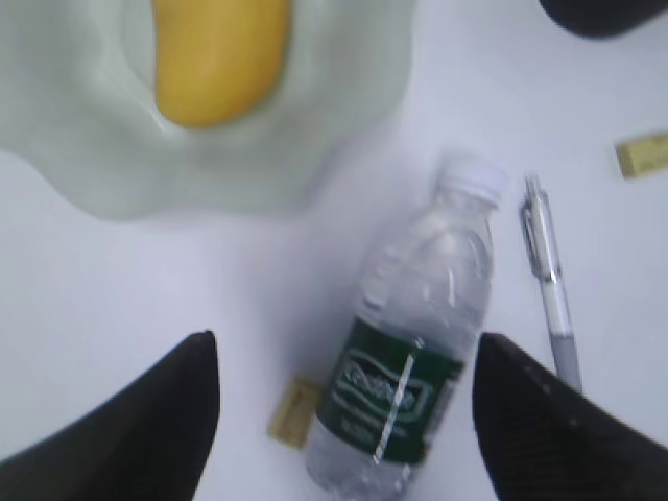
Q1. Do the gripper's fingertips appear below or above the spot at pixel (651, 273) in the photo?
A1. below

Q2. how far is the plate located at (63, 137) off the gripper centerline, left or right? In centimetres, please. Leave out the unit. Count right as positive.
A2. -12.9

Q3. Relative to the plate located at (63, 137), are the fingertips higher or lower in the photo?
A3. lower

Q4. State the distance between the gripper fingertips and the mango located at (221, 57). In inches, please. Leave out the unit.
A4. 6.5

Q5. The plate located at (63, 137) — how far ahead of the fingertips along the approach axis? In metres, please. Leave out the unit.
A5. 0.138

